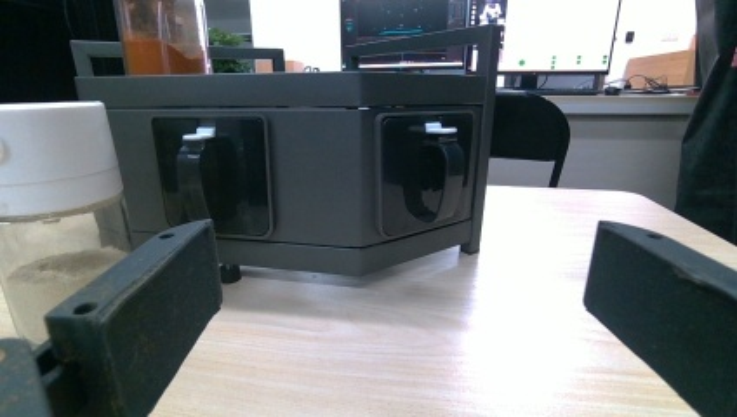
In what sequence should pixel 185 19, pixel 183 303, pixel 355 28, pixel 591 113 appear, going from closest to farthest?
pixel 183 303 → pixel 185 19 → pixel 591 113 → pixel 355 28

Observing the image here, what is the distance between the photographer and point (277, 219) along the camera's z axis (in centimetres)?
27.1

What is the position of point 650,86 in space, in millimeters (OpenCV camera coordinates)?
(1245, -543, 1640)

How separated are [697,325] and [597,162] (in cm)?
172.1

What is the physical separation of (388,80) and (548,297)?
0.187 m

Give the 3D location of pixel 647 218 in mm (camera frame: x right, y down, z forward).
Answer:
(333, 10, 444)

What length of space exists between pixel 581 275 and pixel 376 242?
0.171 meters

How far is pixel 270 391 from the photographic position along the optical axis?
0.594 feet

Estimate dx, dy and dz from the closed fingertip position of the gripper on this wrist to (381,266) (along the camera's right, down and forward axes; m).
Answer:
(0.002, 0.033, 0.163)

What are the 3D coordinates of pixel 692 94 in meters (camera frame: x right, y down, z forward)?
(1.237, -0.437, 1.423)

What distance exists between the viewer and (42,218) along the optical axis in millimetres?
171

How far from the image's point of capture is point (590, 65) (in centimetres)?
163.7

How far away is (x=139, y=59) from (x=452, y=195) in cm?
26.1

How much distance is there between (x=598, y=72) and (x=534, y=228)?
5.264 ft

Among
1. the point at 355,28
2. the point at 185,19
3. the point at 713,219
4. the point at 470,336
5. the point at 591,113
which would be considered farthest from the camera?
the point at 355,28

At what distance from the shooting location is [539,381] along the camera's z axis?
0.186m

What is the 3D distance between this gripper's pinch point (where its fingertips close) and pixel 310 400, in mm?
108

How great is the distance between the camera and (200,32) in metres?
0.302

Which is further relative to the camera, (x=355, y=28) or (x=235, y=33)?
(x=235, y=33)

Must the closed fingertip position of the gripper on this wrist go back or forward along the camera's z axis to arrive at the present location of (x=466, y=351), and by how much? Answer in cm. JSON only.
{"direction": "forward", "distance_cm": 9.7}

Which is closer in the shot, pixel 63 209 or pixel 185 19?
pixel 63 209

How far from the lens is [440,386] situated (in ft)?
0.602

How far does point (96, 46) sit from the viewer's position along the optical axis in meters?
0.349

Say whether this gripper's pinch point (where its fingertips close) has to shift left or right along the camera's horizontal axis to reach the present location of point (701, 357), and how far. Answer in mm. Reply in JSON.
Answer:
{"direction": "right", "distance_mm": 51}

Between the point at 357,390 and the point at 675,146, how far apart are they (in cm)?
176.5

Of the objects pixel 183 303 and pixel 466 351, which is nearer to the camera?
pixel 183 303

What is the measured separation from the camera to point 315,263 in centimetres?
27.1
